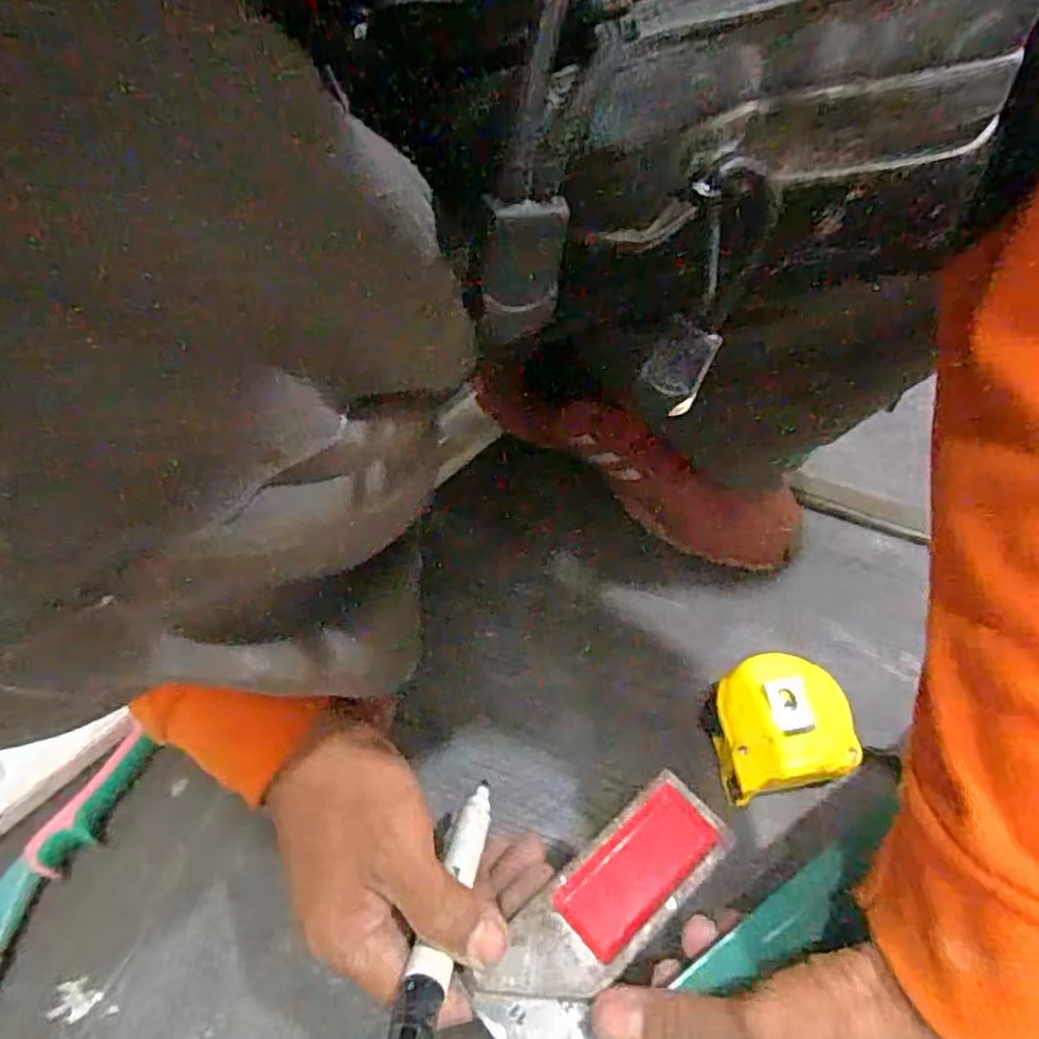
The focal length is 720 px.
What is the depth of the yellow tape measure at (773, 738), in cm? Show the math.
Edges: (710, 743), (848, 701)
Actual size: about 8.8 cm
Size in pixels = sqrt((848 - 710)^2 + (743 - 701)^2) = 144 px
Depth = focal length * actual size / size in pixels = 720 * 8.8 / 144 = 44.0 cm
